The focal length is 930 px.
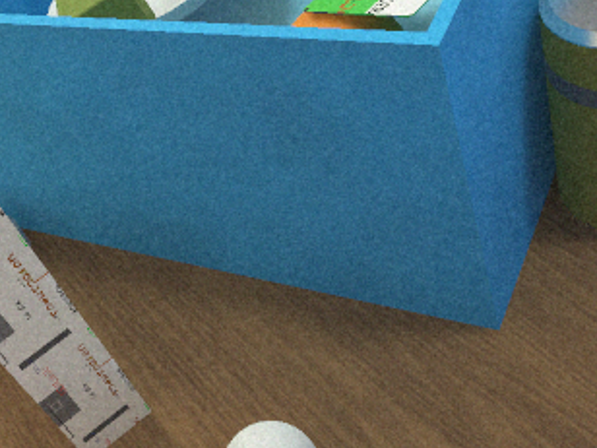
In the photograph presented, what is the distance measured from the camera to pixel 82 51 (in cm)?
39.9

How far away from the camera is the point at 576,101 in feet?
1.310

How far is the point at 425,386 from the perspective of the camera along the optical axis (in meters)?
0.429

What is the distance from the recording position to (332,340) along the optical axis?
0.458 metres

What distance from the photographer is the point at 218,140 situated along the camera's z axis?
0.410 meters

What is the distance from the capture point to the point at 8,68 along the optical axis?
1.425ft

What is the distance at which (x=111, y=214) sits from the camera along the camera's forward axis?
50.8cm

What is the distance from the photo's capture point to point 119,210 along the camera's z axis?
1.643ft

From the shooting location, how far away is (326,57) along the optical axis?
1.118 feet
